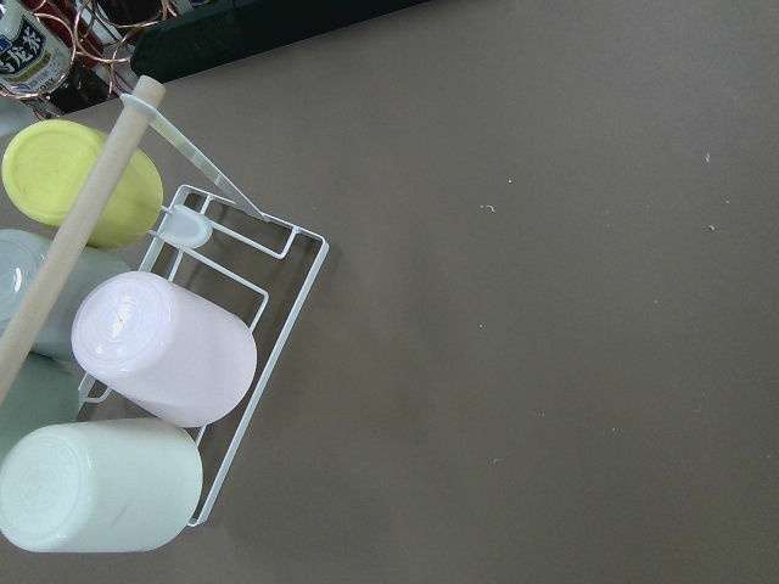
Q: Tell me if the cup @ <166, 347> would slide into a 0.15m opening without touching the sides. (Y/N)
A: Y
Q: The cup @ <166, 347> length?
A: 0.100m
